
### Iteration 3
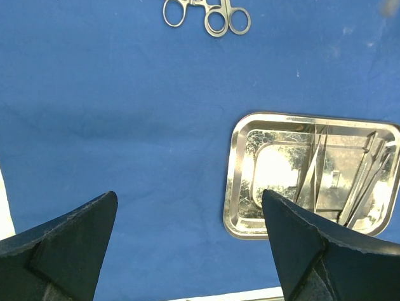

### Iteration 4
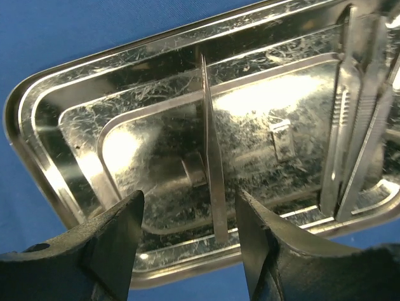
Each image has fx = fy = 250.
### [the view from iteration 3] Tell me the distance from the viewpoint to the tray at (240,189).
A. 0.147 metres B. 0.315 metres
B

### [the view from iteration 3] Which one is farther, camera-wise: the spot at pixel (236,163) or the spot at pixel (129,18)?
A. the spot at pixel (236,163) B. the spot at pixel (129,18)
A


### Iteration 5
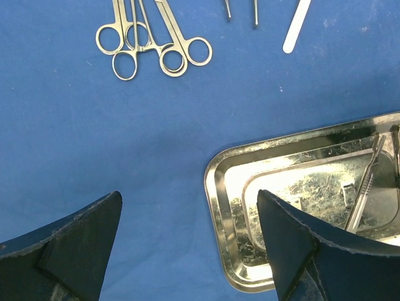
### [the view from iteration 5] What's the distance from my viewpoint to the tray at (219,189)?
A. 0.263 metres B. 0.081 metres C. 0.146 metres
A

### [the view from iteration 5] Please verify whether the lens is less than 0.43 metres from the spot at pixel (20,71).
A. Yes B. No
A

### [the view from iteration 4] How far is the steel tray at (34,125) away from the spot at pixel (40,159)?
0.022 metres

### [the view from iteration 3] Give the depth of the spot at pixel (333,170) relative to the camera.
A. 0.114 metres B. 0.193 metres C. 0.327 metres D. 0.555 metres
C

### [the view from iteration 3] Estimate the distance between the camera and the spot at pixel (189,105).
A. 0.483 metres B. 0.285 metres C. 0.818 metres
B

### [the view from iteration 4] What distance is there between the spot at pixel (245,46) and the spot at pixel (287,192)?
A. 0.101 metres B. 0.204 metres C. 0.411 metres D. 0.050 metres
A

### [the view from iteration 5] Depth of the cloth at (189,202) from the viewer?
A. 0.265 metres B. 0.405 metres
A

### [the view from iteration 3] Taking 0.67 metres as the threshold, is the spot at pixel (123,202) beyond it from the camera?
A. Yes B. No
B

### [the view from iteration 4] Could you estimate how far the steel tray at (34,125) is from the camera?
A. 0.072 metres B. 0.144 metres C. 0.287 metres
B

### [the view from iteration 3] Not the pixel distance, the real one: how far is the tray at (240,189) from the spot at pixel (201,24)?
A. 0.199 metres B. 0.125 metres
A

